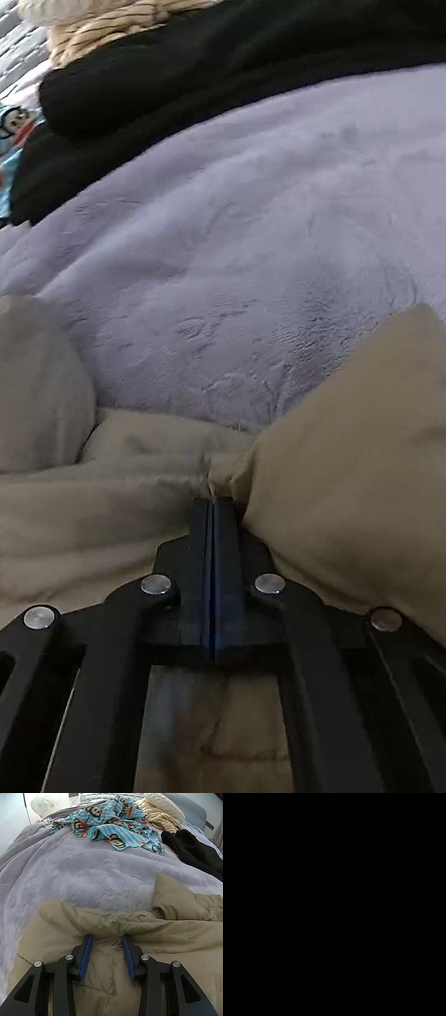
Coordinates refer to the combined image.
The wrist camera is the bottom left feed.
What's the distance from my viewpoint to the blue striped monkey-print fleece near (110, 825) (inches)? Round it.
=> It's about 10 in away.
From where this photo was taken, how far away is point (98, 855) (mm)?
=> 221 mm.
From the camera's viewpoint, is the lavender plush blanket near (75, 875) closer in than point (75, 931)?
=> no
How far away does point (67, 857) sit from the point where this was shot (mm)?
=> Close to 234 mm.
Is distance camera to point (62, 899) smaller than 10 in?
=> yes
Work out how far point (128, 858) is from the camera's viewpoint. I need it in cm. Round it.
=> That's 22 cm.
